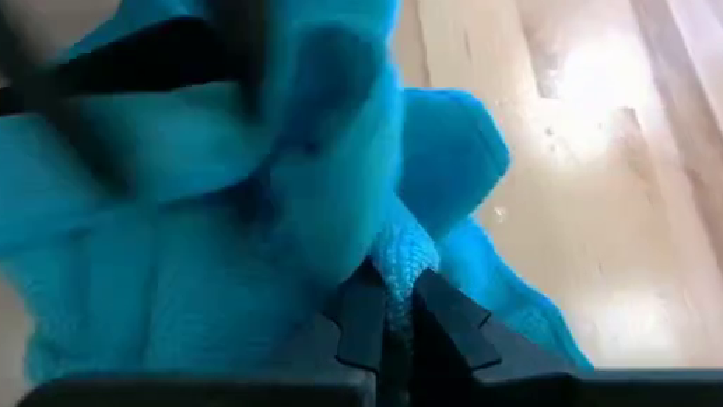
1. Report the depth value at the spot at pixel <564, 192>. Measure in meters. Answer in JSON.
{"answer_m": 0.153}
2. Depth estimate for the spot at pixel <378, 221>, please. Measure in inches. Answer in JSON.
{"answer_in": 3.7}
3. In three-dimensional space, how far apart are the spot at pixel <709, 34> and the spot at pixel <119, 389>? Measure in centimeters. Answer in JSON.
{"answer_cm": 26.6}
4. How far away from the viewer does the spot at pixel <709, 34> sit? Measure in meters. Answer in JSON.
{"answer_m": 0.210}
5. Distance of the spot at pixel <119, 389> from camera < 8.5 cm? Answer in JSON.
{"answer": true}
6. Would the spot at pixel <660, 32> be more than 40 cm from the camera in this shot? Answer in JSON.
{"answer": false}
